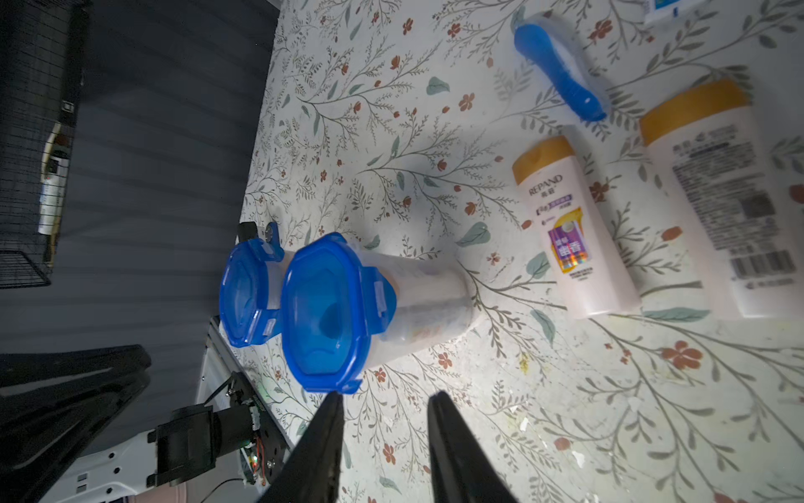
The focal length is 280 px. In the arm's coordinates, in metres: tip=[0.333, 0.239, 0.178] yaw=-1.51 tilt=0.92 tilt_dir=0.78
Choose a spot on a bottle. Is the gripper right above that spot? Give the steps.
Bottle: pixel (596, 285)
Going straight down, the gripper lands at: (534, 347)
Gap right in the picture ≈ 0.048 m
Gap up in the picture ≈ 0.043 m
Picture right, in the arm's axes = (cos(yaw), sin(yaw)) = (cos(-1.51), sin(-1.51)) = (0.061, -0.998)
Picture up, in the arm's axes = (-sin(yaw), cos(yaw)) = (0.998, 0.061)
Move = gap right · picture right + gap up · picture up = 0.048 · (0.061, -0.998) + 0.043 · (0.998, 0.061) = (0.046, -0.045) m
Goal = tip + move = (0.333, 0.239) + (0.046, -0.045) = (0.379, 0.194) m
Length of the move = √(0.046² + (-0.045)²) = 0.064 m
Lined up (within 0.02 m)? 0.064 ≥ 0.02, so no
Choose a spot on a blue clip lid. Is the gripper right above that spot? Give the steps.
Blue clip lid: pixel (339, 297)
Going straight down, the gripper lands at: (534, 347)
Gap right in the picture ≈ -0.060 m
Gap up in the picture ≈ 0.035 m
Picture right, in the arm's axes = (cos(yaw), sin(yaw)) = (cos(-1.51), sin(-1.51)) = (0.061, -0.998)
Picture up, in the arm's axes = (-sin(yaw), cos(yaw)) = (0.998, 0.061)
Move = gap right · picture right + gap up · picture up = -0.060 · (0.061, -0.998) + 0.035 · (0.998, 0.061) = (0.031, 0.062) m
Goal = tip + move = (0.333, 0.239) + (0.031, 0.062) = (0.364, 0.301) m
Length of the move = √(0.031² + 0.062²) = 0.069 m
Lined up (within 0.02 m)? 0.069 ≥ 0.02, so no
